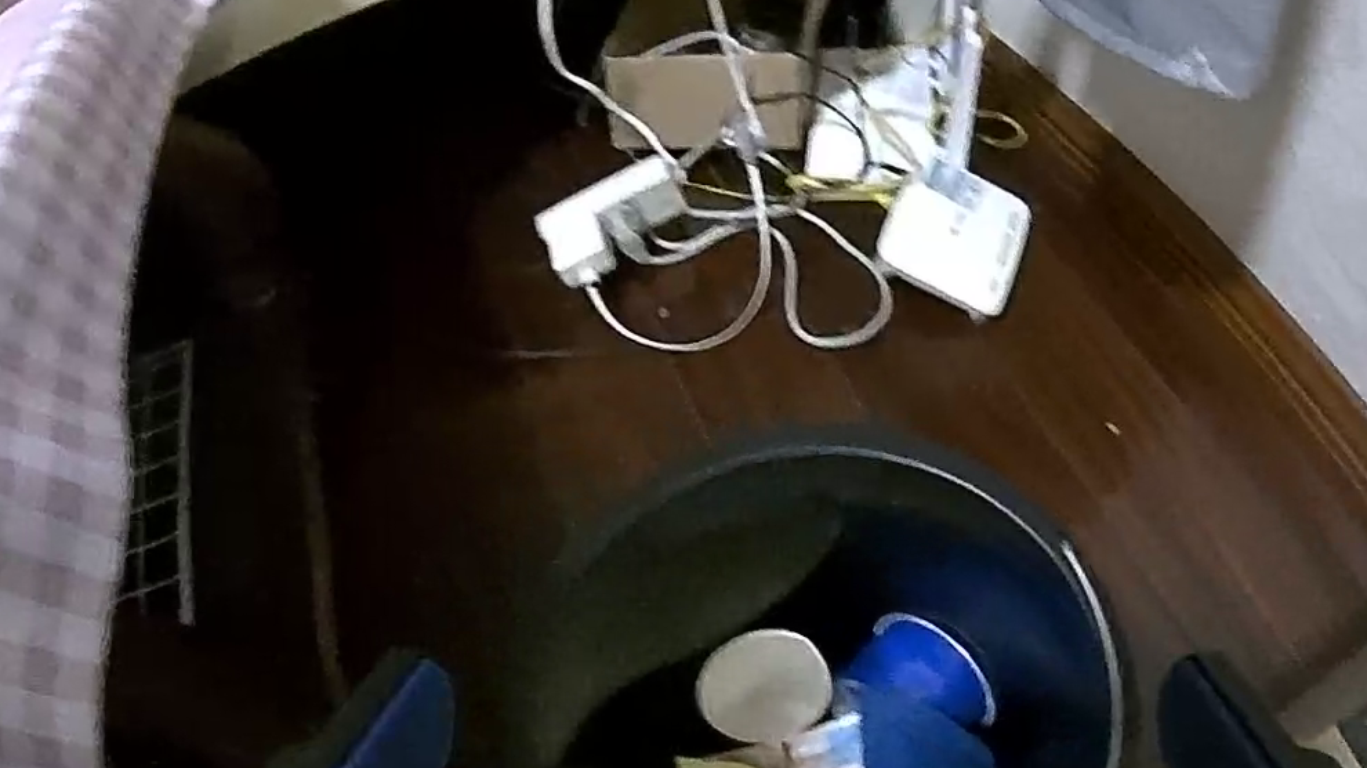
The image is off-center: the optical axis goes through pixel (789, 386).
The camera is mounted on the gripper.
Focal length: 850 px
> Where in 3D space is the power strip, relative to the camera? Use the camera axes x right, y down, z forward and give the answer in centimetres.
(-17.3, -17.5, 72.7)
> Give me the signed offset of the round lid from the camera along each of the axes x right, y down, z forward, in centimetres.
(-1.9, 15.2, 45.8)
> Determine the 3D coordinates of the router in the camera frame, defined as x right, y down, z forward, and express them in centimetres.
(13.4, -15.3, 71.4)
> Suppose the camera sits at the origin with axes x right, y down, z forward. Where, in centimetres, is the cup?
(6.1, 14.3, 43.8)
